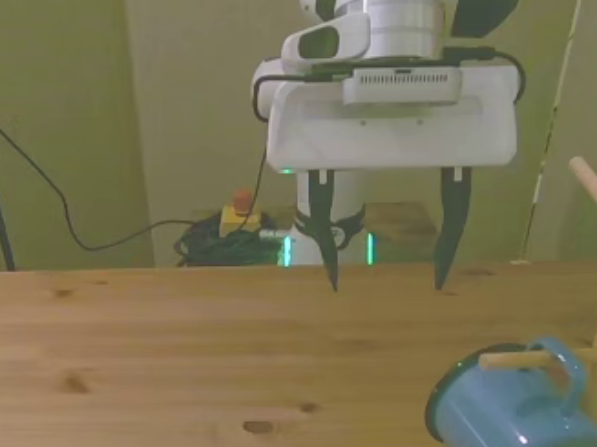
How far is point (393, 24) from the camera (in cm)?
54.6
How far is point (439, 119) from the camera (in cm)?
57.6
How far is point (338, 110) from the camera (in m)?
0.583
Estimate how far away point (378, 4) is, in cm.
54.7
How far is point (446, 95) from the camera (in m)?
0.576
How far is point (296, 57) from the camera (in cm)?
56.5
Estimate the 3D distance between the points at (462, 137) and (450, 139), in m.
0.010
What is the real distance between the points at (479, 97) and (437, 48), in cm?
5.3
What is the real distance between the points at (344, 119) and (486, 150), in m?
0.115
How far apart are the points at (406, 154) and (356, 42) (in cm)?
9.4
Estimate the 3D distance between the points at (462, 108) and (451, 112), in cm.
1.0
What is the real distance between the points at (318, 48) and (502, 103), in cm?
15.2
